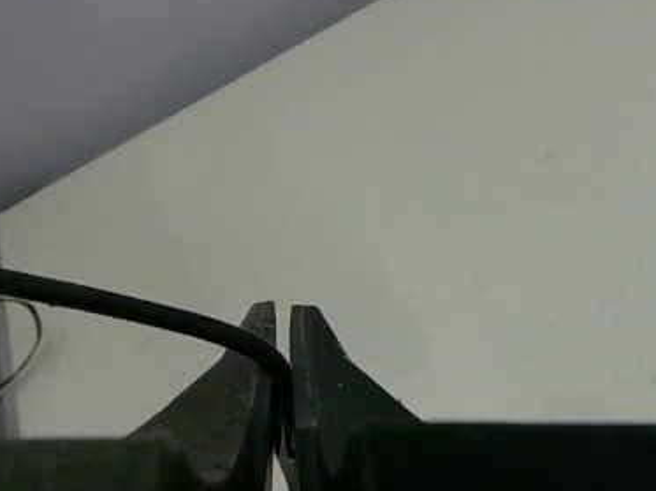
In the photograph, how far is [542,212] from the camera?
504 millimetres

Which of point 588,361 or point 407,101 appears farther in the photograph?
point 407,101

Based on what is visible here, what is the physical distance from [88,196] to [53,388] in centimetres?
21.2

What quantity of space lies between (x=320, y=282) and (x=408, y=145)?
149mm

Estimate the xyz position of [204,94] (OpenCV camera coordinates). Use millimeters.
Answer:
(-140, -171, 770)

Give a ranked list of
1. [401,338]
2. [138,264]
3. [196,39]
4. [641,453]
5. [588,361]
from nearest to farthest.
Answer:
[641,453], [588,361], [401,338], [138,264], [196,39]

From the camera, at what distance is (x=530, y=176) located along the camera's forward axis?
1.728 feet

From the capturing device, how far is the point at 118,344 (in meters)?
0.542

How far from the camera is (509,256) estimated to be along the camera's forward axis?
1.606ft

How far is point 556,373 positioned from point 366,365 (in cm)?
11.9

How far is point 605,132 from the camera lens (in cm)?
53.2

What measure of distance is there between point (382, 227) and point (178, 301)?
0.566 ft

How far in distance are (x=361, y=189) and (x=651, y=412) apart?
0.268 meters

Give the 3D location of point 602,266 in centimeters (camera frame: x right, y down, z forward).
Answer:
(17.9, 1.3, 46.4)

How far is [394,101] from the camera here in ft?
2.054

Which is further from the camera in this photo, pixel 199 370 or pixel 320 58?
pixel 320 58

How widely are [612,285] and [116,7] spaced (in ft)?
1.710

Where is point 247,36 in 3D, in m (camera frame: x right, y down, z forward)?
(-0.089, -0.231, 0.748)

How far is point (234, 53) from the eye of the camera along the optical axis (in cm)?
75.5

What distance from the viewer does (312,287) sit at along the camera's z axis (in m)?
0.523

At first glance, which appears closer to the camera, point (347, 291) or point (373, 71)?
point (347, 291)

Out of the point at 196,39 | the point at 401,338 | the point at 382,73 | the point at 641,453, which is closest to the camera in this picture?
the point at 641,453

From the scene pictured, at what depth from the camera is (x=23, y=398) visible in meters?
0.535
